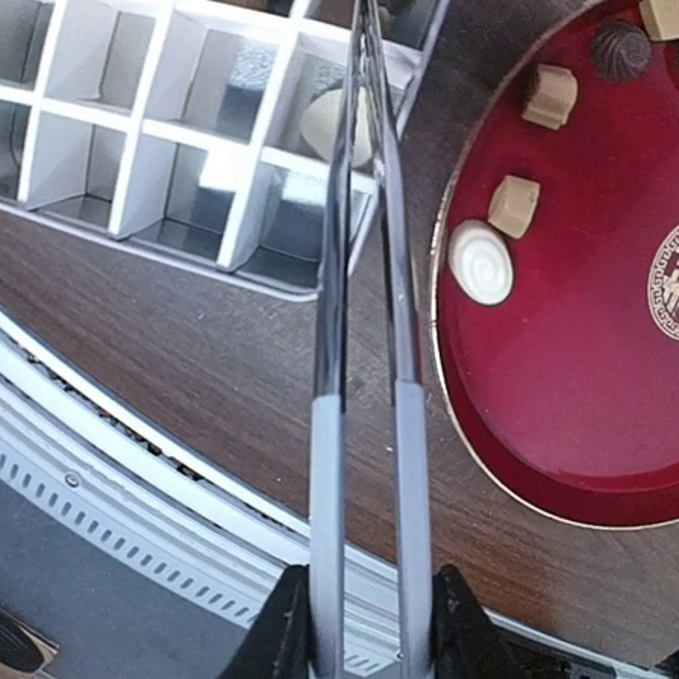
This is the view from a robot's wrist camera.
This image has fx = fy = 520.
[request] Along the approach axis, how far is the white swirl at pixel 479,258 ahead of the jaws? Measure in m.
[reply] 0.145 m
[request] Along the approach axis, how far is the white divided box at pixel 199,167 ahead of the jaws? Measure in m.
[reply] 0.162 m
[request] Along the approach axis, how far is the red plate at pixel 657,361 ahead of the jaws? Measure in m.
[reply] 0.155 m
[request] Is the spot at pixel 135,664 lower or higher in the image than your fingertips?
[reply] Lower
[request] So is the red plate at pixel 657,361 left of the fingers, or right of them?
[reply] Right
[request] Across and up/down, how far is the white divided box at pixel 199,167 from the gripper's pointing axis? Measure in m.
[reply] Left by 0.076 m, up by 0.059 m
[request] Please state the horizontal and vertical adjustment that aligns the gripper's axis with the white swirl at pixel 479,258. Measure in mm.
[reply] Right by 47 mm, up by 21 mm
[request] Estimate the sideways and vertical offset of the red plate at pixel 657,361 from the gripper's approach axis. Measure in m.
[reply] Right by 0.157 m, down by 0.037 m
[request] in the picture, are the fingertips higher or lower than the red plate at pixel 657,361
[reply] Lower
